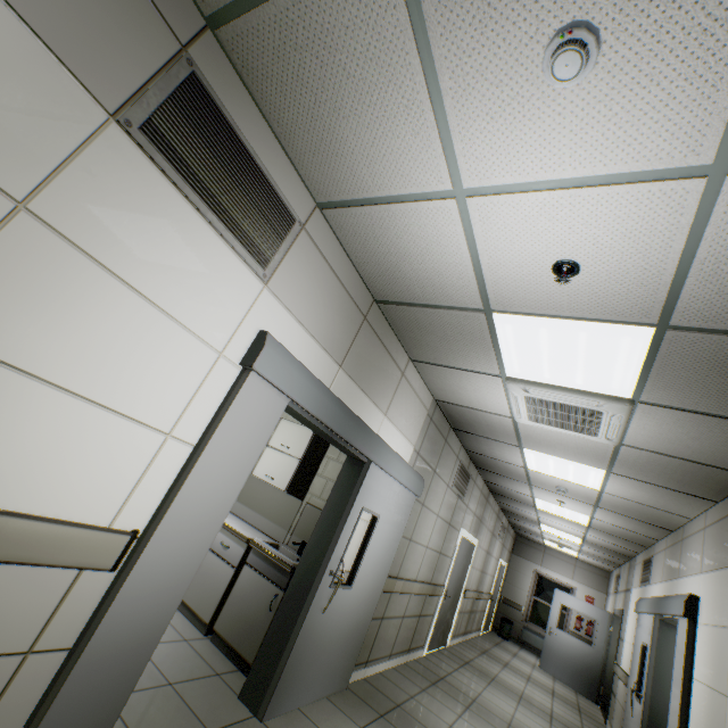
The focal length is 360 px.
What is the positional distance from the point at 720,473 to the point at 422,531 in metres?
3.40

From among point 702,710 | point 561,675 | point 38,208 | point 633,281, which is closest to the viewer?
point 38,208

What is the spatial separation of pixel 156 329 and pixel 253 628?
314 centimetres

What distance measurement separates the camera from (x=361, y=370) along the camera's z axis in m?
3.24

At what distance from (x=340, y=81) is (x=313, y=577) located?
3.51 meters

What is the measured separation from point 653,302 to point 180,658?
437 cm

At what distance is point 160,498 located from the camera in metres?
1.90

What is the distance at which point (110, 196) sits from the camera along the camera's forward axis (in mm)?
1497

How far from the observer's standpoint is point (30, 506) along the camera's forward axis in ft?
4.76

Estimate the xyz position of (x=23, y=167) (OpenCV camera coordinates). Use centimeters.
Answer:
(-119, -69, 127)

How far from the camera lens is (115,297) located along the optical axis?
157cm

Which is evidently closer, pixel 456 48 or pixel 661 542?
pixel 456 48

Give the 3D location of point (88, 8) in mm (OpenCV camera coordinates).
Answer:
(-1018, -1311, 1343)

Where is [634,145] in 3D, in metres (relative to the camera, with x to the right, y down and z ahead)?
(1.03, -0.84, 1.39)

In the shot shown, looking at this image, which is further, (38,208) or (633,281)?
(633,281)

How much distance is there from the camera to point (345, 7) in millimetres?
1393

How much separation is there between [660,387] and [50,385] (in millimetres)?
3543

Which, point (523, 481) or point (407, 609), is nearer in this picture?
point (407, 609)

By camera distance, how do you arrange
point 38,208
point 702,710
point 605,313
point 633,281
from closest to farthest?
point 38,208
point 633,281
point 605,313
point 702,710

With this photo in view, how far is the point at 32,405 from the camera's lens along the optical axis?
140 cm

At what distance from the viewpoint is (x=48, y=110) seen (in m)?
1.30

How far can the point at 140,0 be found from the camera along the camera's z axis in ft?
4.82

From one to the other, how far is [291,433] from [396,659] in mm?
3661
